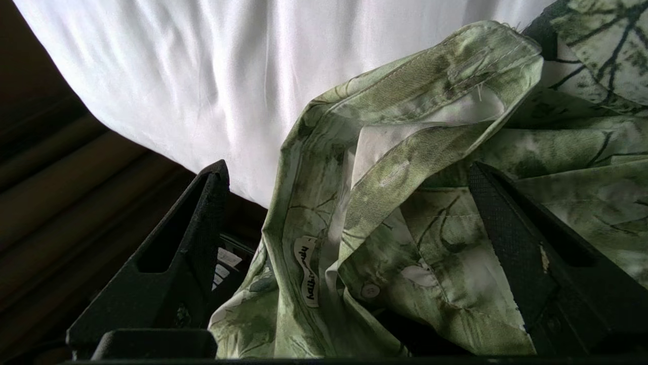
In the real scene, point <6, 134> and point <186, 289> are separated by 123.5 centimeters, point to point.
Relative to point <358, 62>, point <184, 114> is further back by 15.7 centimeters.
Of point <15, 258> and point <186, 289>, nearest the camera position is point <186, 289>.
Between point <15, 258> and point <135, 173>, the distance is 41.8 centimeters.
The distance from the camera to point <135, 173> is 120.4 centimeters.
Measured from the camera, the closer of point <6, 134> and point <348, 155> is point <348, 155>.
